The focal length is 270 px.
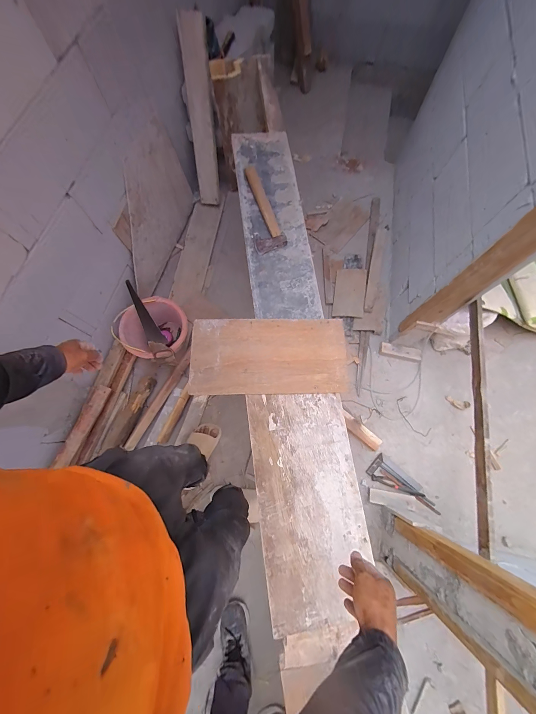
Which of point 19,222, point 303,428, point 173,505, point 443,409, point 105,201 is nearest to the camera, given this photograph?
point 173,505

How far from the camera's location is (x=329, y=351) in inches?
29.71

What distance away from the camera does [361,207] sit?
156.8 cm

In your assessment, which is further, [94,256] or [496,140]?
[94,256]

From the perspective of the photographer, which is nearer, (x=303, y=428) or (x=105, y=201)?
(x=303, y=428)

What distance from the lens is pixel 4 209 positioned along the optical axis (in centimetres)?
77.2

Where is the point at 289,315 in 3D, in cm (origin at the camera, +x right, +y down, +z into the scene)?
(6.3, -12.0, 78.9)

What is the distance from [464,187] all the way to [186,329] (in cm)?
132.8

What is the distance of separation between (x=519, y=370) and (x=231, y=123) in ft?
6.11

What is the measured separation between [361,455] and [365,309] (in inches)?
28.28

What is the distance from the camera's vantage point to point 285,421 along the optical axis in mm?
716

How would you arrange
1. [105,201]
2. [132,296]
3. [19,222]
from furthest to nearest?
1. [132,296]
2. [105,201]
3. [19,222]

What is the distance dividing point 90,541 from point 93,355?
506 mm

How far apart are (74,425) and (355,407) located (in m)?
1.28

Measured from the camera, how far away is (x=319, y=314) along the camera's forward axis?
31.40 inches

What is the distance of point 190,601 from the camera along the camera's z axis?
1.348 feet

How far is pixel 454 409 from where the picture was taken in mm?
1332

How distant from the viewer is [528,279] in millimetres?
1292

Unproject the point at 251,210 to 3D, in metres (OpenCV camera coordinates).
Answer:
(-0.052, -0.472, 0.880)

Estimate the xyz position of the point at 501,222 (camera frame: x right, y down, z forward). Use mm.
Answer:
(644, -372, 753)

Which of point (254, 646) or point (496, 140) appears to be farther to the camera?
point (254, 646)

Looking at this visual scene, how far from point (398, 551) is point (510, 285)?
50.36 inches

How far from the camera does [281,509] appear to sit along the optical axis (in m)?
0.66
